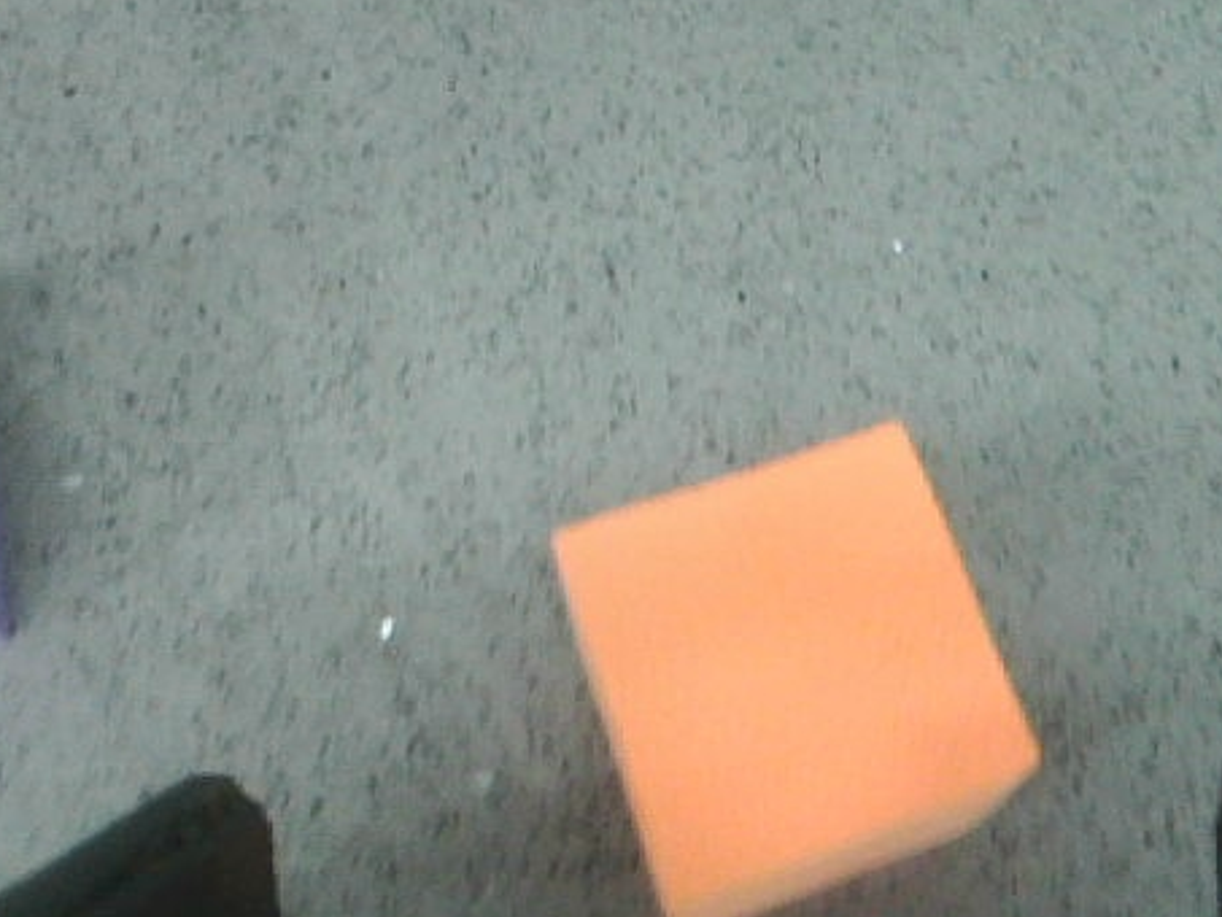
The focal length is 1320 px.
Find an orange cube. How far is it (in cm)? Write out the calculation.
Position in the image: (805, 694)
Opposite edges: (610, 739), (982, 615)
Size in the image = sqrt((982 - 610)^2 + (739 - 615)^2) = 392 px
Actual size: about 5.9 cm
Distance = focal length * actual size / size in the image = 1320 * 5.9 / 392 = 19.9 cm
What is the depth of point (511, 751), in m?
0.252
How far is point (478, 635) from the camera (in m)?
0.260
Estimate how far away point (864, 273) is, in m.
0.294
